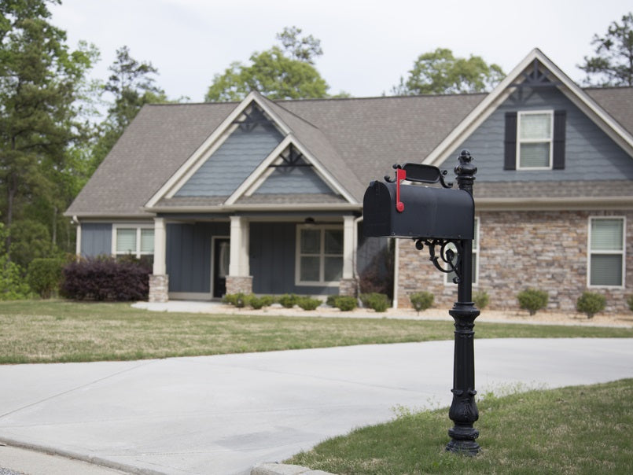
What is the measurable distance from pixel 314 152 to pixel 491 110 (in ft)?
17.4

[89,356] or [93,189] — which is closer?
[89,356]

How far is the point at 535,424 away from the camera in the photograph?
21.9 feet

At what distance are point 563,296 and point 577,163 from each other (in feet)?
12.1

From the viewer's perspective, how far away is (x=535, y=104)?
2096 cm

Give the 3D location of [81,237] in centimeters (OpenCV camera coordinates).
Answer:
(-847, 1, 2684)

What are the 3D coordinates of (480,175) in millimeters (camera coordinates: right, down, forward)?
(4675, -1756, 21190)

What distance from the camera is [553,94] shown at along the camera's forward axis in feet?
68.4

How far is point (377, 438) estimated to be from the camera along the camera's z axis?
6242mm

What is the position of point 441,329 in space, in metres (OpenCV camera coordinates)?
(2.58, 1.91, 15.39)

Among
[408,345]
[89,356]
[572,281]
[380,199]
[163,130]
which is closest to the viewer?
[380,199]

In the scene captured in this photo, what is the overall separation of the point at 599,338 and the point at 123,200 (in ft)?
57.3

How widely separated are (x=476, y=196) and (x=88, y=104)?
101ft

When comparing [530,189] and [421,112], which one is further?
[421,112]

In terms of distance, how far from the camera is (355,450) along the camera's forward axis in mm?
5817

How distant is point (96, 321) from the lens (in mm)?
16060

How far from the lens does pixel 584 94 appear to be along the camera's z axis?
20316mm

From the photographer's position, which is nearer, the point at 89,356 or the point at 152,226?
the point at 89,356

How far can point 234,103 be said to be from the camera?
30795mm

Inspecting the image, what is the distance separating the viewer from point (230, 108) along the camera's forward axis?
3062cm

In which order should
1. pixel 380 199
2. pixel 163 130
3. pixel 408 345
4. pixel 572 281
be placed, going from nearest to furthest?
pixel 380 199 < pixel 408 345 < pixel 572 281 < pixel 163 130

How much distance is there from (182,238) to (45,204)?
66.4 feet

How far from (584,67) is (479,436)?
155ft
